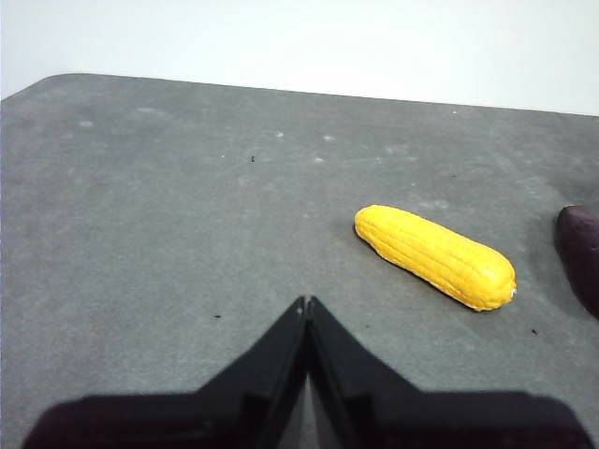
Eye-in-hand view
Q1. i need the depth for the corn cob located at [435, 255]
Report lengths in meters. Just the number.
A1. 0.309

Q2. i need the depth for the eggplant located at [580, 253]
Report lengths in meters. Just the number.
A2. 0.345

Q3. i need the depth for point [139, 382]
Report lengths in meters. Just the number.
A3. 0.233

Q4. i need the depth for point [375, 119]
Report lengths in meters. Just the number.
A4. 0.615

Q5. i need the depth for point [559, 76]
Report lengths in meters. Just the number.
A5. 0.683

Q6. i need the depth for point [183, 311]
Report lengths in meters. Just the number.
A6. 0.277

